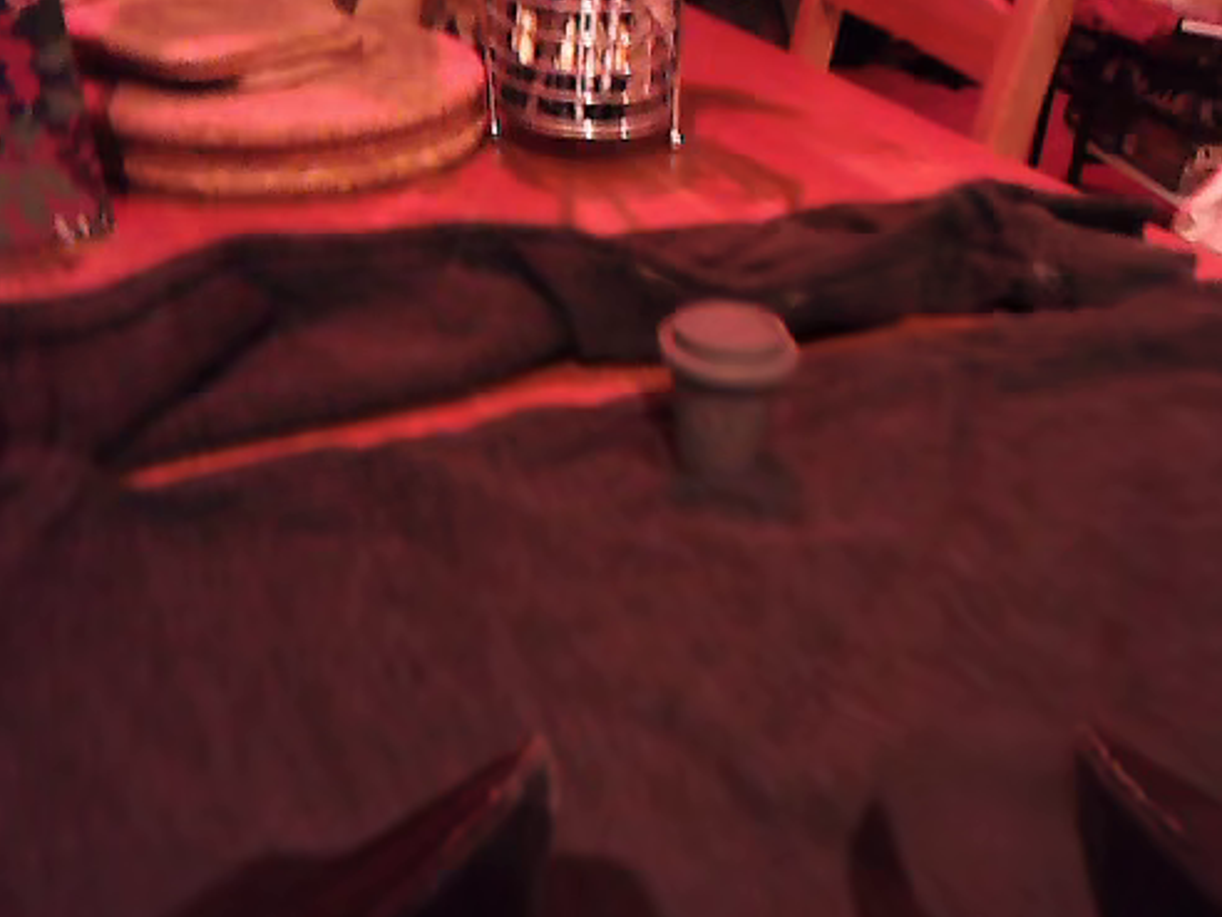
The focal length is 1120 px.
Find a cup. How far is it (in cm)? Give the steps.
Pixel: (731, 351)
Opposite edges: (720, 301), (747, 468)
Size in pixels = √((747 − 720)² + (468 − 301)²) = 169 px
Actual size ≈ 4.4 cm
Distance from the camera = focal length × actual size / size in pixels = 1120 × 4.4 / 169 = 29.2 cm
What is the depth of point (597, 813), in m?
0.206
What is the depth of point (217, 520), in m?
0.265
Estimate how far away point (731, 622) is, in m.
0.251
